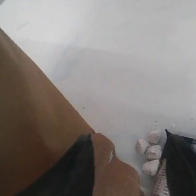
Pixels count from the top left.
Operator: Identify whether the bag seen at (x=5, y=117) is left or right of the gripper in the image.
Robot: Left.
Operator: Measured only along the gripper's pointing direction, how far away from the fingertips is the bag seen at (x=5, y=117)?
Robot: 2.6 centimeters.
